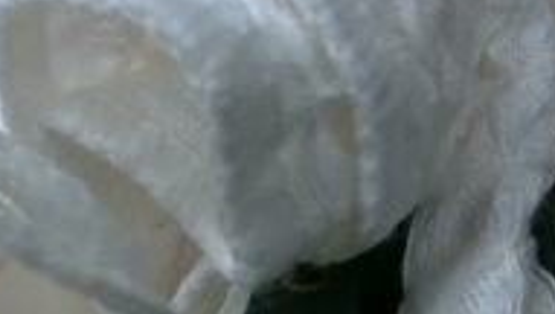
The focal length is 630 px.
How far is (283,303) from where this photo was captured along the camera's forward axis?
0.235 feet

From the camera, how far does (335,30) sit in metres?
0.06

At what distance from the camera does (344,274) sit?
0.243 ft

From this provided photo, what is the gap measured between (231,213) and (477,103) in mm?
32

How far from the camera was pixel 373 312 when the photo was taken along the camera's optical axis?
0.07m

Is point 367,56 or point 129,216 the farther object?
point 129,216

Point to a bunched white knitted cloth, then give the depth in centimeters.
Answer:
[364,117], 6.2 centimeters

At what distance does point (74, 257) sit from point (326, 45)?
0.04 metres

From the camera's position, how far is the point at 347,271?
2.93 inches

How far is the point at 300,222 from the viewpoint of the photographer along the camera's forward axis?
70 millimetres

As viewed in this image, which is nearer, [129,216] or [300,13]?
[300,13]

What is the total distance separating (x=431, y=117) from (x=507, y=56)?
1.5 cm

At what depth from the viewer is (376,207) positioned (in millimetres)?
68

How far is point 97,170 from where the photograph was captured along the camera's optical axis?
0.264 feet

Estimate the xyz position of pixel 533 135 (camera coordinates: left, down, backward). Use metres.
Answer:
(-0.031, -0.003, -0.072)

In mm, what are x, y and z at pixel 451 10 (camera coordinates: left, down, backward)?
(-19, -16, -67)
